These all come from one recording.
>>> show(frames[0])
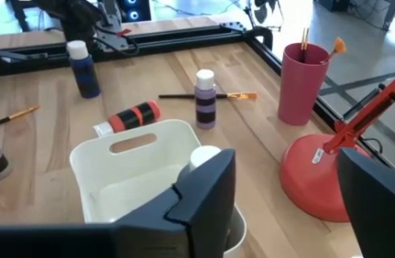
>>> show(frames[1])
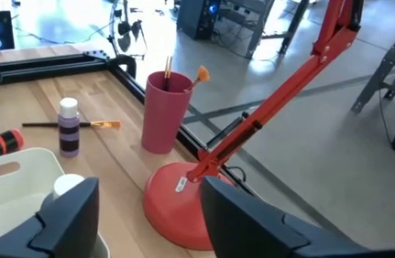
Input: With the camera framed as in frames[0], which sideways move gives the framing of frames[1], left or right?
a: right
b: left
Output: a
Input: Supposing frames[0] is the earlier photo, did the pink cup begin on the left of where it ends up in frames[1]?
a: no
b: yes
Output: a
